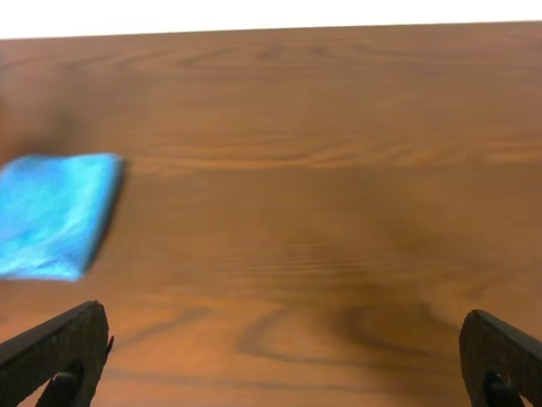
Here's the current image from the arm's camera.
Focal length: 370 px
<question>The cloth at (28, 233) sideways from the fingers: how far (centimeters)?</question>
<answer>left: 27.3 cm</answer>
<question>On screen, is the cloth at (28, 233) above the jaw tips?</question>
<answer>yes</answer>
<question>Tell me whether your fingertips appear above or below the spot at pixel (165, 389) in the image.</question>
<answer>above</answer>
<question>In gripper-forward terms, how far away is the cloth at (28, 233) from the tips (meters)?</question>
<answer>0.266 m</answer>
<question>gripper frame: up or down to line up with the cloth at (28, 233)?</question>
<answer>down</answer>
